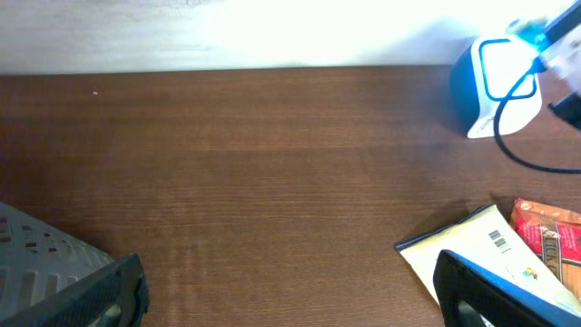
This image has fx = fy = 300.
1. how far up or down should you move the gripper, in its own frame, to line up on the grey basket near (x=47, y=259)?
Down 3.4 inches.
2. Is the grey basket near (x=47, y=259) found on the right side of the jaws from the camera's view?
No.
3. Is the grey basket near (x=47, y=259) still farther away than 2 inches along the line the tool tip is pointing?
Yes.
